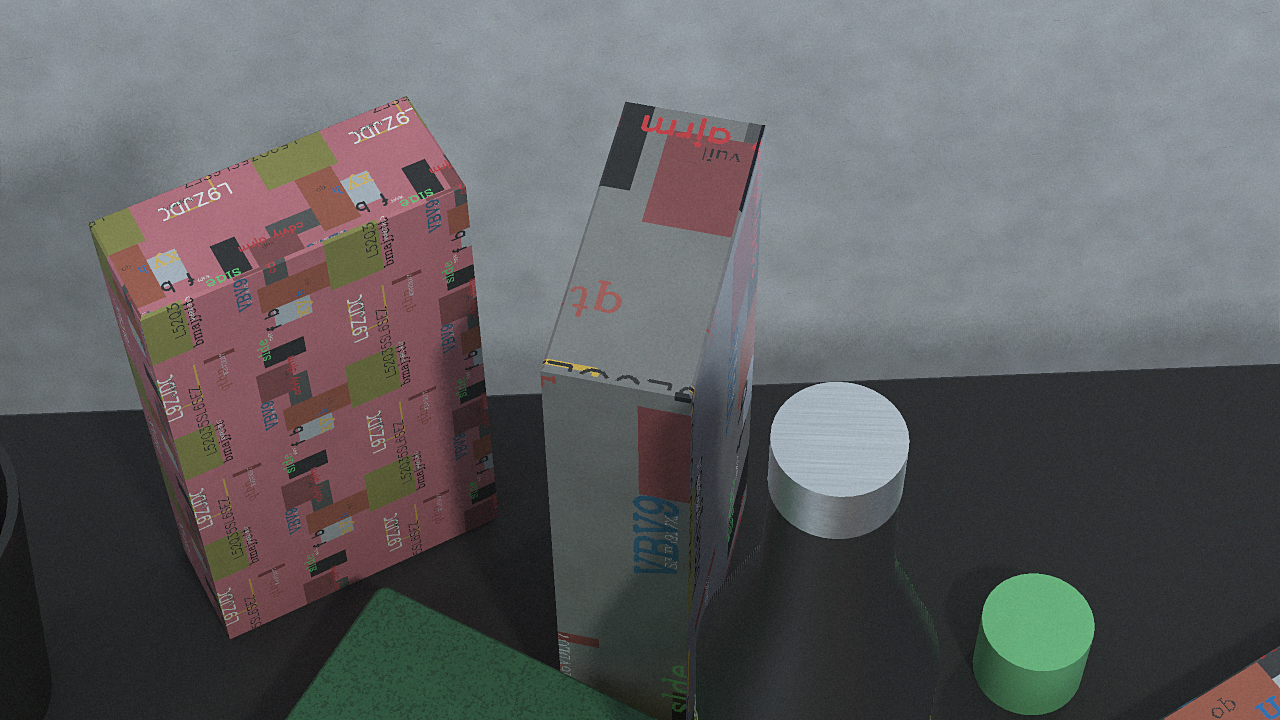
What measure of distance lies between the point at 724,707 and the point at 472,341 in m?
0.163

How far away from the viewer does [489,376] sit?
4.486ft

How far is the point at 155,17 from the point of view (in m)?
1.130

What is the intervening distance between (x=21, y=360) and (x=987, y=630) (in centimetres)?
74.0

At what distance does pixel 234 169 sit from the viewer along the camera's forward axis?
669mm

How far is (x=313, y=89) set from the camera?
46.19 inches

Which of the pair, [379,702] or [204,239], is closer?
[204,239]

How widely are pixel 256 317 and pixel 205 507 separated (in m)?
0.078

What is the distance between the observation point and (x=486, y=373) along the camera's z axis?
1.365m

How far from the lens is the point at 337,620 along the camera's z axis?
778mm

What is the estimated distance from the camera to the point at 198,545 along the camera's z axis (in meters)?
0.743

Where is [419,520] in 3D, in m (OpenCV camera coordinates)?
(-0.069, 0.050, 0.777)

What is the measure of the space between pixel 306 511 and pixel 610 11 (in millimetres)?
455

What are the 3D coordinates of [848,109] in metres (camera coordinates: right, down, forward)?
(0.100, -0.121, 1.202)

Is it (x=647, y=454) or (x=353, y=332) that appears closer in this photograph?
(x=647, y=454)

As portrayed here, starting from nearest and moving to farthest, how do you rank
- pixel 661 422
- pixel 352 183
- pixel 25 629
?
pixel 661 422 → pixel 352 183 → pixel 25 629

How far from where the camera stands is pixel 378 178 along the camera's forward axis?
666 mm

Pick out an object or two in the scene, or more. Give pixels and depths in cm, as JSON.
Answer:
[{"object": "box", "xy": [653, 402], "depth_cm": 60.9}]
